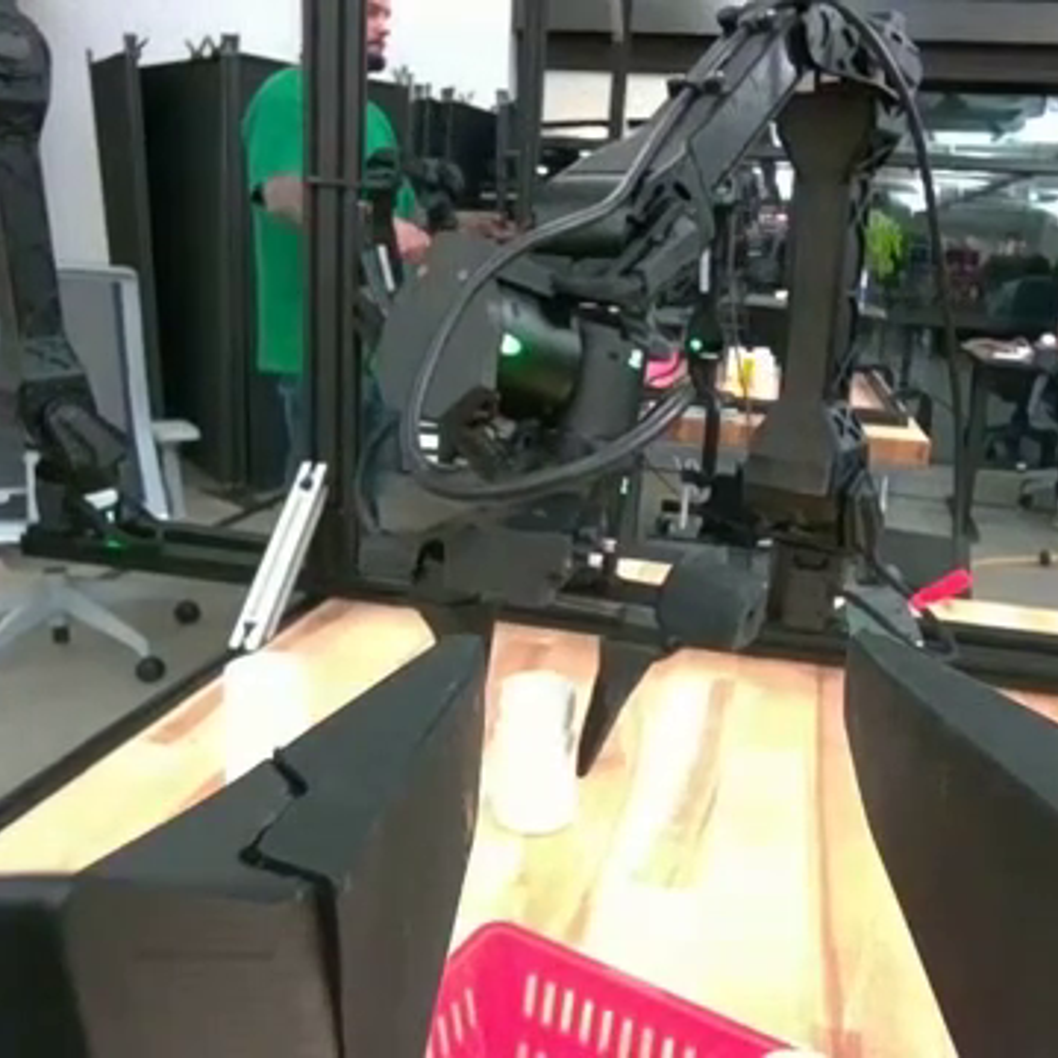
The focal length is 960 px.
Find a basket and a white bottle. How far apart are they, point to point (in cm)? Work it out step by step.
Basket: at (533, 1000), depth: about 27.1 cm
White bottle: at (533, 733), depth: about 45.5 cm
Gap across the image: about 3.8 cm
Depth gap = 45.5 - 27.1 = 18.4 cm
Total distance = sqrt(gap across the image^2 + depth gap^2) = sqrt(3.8^2 + 18.4^2) = 18.8 cm
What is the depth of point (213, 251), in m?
3.59
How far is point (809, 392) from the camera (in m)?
0.59
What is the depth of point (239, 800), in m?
0.07
